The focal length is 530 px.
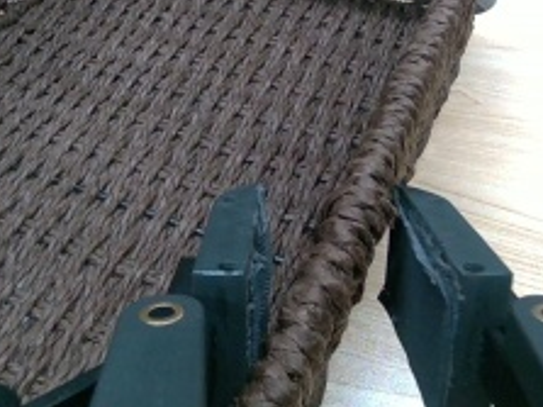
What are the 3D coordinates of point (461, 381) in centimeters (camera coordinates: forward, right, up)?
(7.5, 2.7, -2.5)

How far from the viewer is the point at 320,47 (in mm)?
272

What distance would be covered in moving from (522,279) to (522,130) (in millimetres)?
84

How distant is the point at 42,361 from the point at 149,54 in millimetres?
164

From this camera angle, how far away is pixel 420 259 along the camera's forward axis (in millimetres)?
84

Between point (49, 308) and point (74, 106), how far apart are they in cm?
10.7

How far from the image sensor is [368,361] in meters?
0.19

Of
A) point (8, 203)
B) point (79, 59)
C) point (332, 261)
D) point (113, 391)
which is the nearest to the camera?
point (113, 391)

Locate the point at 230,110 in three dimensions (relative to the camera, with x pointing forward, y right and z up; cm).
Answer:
(25.1, -1.9, 4.4)

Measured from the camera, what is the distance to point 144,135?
0.24 metres

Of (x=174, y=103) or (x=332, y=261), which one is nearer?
(x=332, y=261)

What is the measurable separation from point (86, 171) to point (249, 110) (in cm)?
7.9

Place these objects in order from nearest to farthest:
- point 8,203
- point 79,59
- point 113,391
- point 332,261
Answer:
point 113,391, point 332,261, point 8,203, point 79,59

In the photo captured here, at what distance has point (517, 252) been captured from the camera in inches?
8.49

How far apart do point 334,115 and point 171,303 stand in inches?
7.21

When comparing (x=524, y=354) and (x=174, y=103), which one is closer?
(x=524, y=354)

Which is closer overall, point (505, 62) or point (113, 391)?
point (113, 391)

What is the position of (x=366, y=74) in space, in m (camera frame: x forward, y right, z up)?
(0.255, 0.046, 0.063)

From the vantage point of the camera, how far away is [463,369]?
0.07 metres

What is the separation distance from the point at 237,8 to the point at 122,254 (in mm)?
161

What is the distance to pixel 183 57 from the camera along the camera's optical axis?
0.909ft

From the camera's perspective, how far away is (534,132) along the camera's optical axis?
0.834ft

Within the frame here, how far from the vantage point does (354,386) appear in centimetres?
18.6
